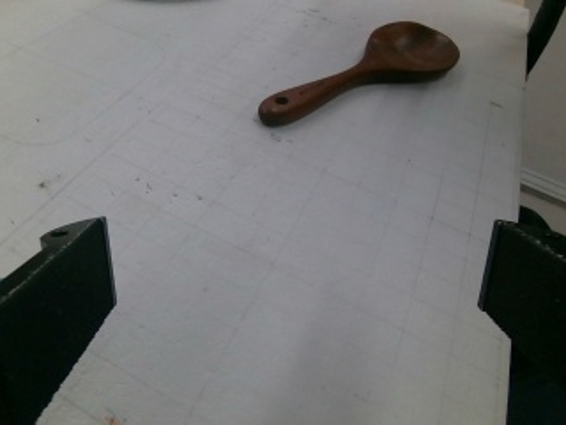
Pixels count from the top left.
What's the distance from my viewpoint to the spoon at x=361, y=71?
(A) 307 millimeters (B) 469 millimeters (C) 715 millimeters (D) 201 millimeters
(A)
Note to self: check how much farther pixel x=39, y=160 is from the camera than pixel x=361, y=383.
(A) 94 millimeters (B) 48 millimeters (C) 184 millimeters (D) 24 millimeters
(B)
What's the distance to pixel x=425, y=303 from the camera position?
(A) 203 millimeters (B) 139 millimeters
(A)
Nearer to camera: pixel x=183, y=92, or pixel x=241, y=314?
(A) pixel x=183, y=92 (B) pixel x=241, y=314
(B)
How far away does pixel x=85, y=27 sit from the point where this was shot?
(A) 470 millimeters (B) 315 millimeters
(B)
